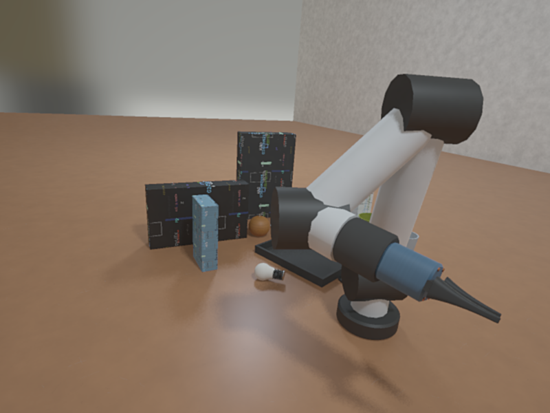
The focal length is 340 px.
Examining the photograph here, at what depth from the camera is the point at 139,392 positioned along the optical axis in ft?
1.653

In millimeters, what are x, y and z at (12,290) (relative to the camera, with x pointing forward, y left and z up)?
(723, 566, -180)

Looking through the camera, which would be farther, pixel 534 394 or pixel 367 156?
pixel 534 394

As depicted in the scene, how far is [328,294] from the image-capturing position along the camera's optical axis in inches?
30.95

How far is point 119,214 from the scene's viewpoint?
1178 millimetres

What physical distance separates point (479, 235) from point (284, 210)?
1.038 m

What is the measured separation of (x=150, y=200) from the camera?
2.942ft

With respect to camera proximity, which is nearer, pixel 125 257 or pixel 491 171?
pixel 125 257

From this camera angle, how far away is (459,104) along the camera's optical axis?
45.4 cm

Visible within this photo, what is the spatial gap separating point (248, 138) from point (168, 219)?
14.96 inches

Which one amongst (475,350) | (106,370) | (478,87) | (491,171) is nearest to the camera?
(478,87)

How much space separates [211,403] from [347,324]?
0.962 feet

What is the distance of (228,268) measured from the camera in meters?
0.872

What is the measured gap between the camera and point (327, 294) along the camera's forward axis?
30.83 inches

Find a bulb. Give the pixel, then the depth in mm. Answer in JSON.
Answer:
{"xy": [268, 272], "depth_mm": 806}

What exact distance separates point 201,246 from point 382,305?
0.438m

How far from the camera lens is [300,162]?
2.311 metres

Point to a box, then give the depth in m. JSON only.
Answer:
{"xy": [205, 232], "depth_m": 0.812}

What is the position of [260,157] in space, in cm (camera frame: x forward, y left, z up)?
(115.2, 5.1, 16.6)
